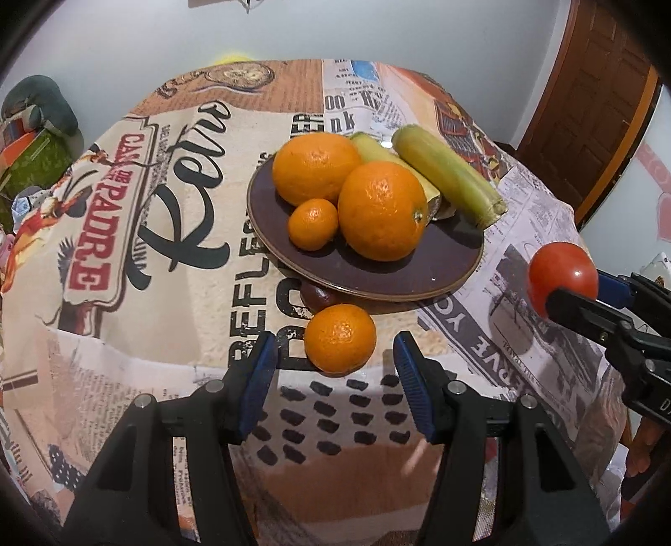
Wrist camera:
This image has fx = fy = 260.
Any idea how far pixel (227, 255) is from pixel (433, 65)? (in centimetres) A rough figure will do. 157 cm
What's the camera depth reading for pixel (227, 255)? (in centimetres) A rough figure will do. 17 cm
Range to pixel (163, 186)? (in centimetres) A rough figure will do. 19 cm
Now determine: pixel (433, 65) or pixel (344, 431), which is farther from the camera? Pixel (433, 65)
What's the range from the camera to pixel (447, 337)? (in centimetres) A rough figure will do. 15 cm
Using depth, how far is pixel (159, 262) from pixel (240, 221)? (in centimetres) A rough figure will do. 7 cm
